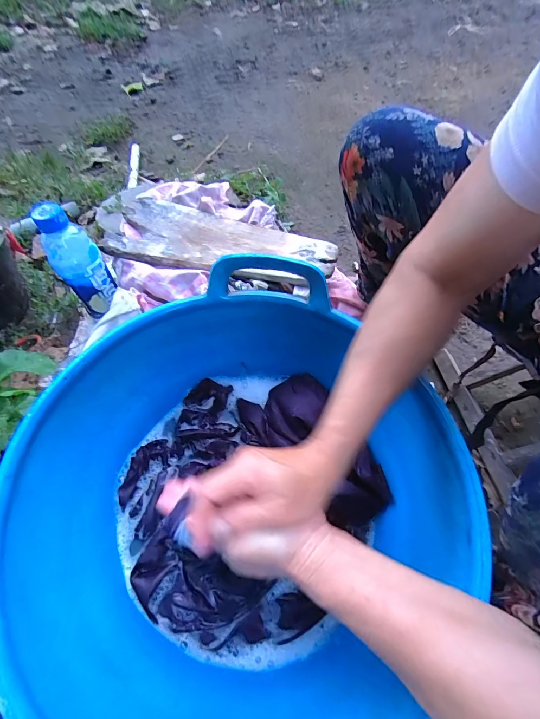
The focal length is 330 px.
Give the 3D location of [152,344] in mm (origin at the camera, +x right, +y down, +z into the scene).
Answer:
(-140, -20, 398)

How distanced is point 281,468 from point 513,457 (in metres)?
0.442

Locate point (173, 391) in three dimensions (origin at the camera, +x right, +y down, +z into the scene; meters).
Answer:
(-0.129, 0.041, 0.445)

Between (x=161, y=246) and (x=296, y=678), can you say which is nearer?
(x=296, y=678)

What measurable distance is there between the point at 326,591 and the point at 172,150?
1247mm

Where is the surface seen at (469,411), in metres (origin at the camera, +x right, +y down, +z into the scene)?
(0.341, 0.086, 0.572)

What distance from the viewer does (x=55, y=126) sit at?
114.0cm

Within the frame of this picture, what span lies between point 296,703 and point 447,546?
0.176 meters

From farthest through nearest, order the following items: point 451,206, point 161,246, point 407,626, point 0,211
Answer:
point 0,211 → point 161,246 → point 451,206 → point 407,626

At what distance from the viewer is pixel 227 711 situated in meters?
0.279

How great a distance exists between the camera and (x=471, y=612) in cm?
20.5

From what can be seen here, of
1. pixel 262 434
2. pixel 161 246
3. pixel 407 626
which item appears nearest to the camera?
pixel 407 626

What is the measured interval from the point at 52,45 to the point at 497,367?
2331 mm

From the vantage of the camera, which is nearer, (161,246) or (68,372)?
(68,372)

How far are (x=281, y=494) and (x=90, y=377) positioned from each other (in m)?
0.243

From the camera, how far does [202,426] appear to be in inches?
17.37

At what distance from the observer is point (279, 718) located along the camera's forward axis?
270mm

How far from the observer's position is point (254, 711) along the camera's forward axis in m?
0.279

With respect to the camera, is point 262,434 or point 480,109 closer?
point 262,434

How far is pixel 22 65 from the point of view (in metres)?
1.473

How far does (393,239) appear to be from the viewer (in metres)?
0.371

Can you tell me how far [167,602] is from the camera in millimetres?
350

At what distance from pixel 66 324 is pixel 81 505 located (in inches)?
15.61
